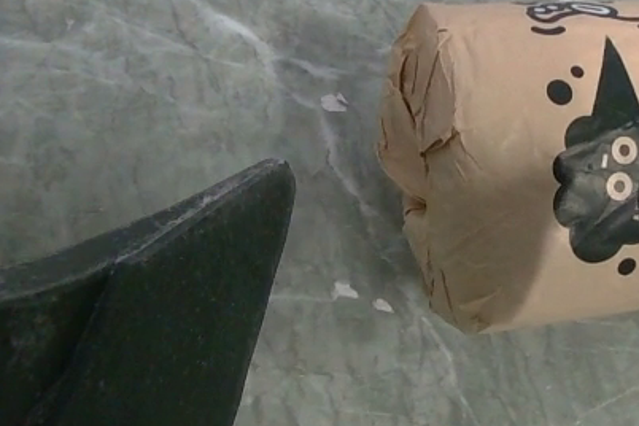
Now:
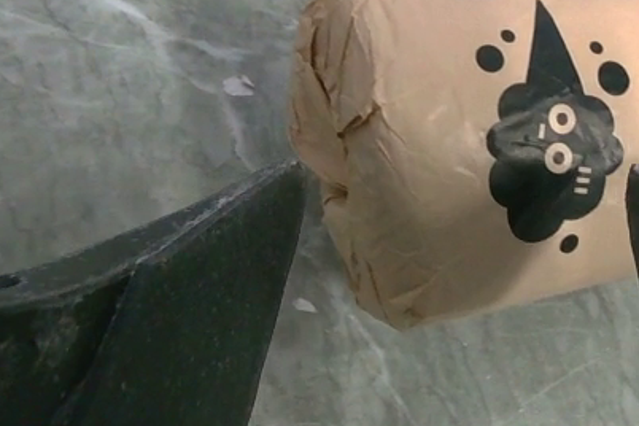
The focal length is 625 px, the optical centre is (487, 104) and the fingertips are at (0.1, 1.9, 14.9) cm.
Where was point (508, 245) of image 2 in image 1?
[569, 264]
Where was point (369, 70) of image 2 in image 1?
[451, 99]
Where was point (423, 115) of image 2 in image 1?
[497, 141]
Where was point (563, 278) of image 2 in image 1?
[620, 299]
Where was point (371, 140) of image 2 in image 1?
[449, 161]
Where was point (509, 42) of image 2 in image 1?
[578, 77]
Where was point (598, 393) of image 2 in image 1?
out of view
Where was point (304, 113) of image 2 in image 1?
[391, 132]
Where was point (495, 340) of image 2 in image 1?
[556, 353]
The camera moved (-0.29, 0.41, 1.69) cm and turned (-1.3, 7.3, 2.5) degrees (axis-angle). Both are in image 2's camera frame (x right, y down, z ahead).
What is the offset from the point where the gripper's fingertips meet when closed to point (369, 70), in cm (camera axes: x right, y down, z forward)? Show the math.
Same point in image 1: (451, 99)
Lens distortion: small
Corrected for the turn = (451, 99) rotated by (1.3, -7.3, -2.5) degrees = (370, 88)
Parallax in y = 88 − 70 = 18 px
Pixels from centre = 88 − 104 = -16 px
Depth = (focal length × move down − pixels from centre × move ahead) / parallax = (625 × 0.41 − (-16) × 1.69) / 18 = (256.25 − (-27.04)) / 18 = 283.29 / 18 = 15.7 cm
Right of the camera = (x − centre x) × depth / focal length = (369 − 487) × 15.7 / 625 = -3.0 cm
Down from the camera = (y − centre y) × depth / focal length = (70 − 104) × 15.7 / 625 = -0.9 cm
Offset = (right, down, depth) − fingertips = (-3.0, -0.9, 15.7) − (0.1, 1.9, 14.9) = (-3.1, -2.8, 0.8) cm
Is that point where the fingertips would close? no
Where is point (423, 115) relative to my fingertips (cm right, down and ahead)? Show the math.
Same point in image 1: (497, 141)
Lens distortion: small, but the parallax is too slight for a reliable depth
Estimated depth ≈ 15.2 cm
Right of the camera = (x − centre x) × depth / focal length = (423 − 487) × 15.2 / 625 = -1.6 cm
Down from the camera = (y − centre y) × depth / focal length = (115 − 104) × 15.2 / 625 = 0.3 cm
Offset = (right, down, depth) − fingertips = (-1.6, 0.3, 15.2) − (0.1, 1.9, 14.9) = (-1.7, -1.6, 0.3) cm
Is that point where the fingertips would close? maybe
